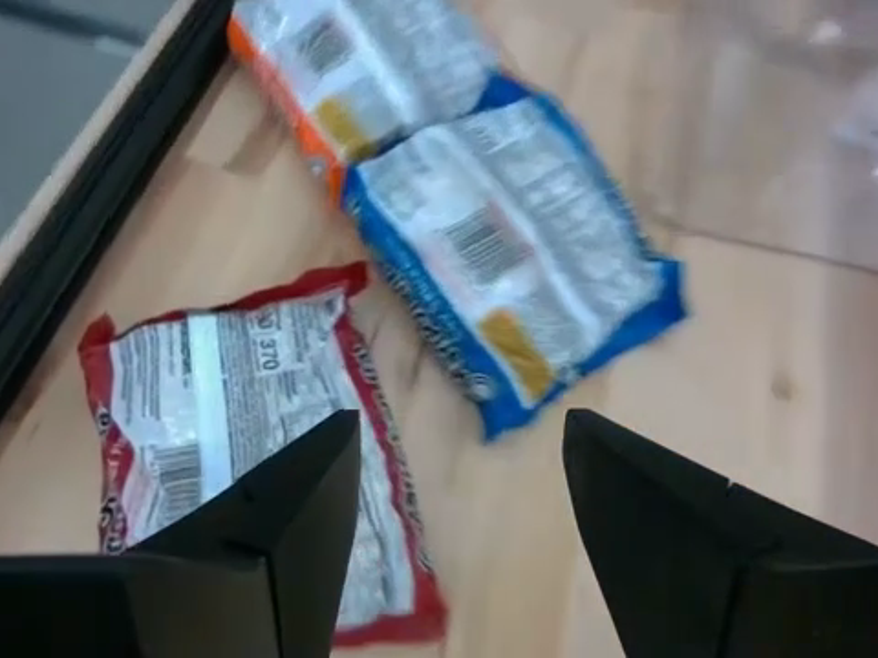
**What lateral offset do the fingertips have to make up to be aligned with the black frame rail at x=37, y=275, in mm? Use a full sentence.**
For the fingers to line up with the black frame rail at x=37, y=275, the hand should shift 182 millimetres to the left.

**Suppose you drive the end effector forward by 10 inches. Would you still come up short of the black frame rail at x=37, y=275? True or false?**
false

